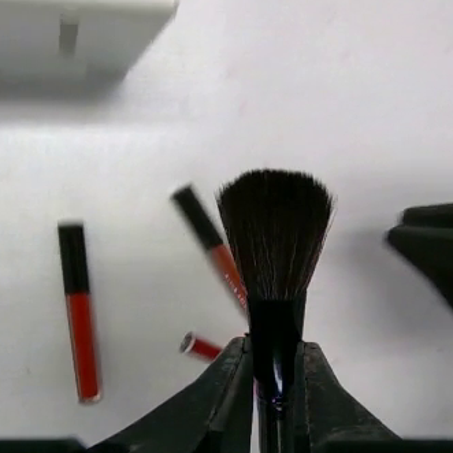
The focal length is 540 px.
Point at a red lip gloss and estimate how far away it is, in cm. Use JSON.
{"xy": [73, 242], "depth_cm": 28.6}
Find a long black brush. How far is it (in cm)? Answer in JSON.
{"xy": [275, 212], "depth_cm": 12.4}
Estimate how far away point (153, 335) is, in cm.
32.5
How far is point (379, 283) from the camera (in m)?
0.384
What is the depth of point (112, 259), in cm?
30.6
